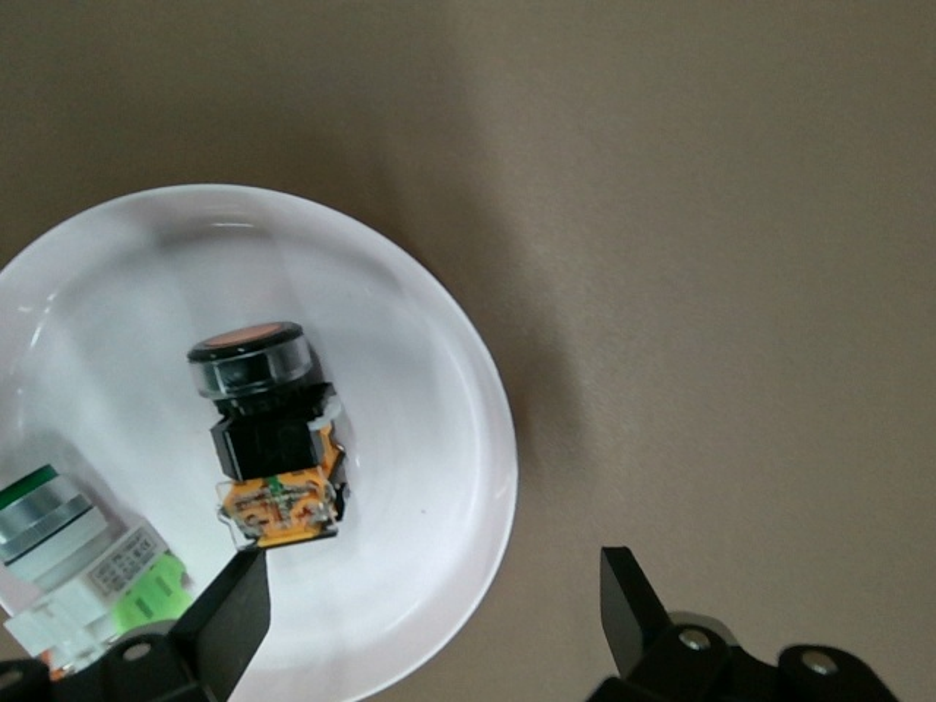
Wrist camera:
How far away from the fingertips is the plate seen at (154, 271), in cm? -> 13.0
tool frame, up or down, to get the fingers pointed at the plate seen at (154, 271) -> up
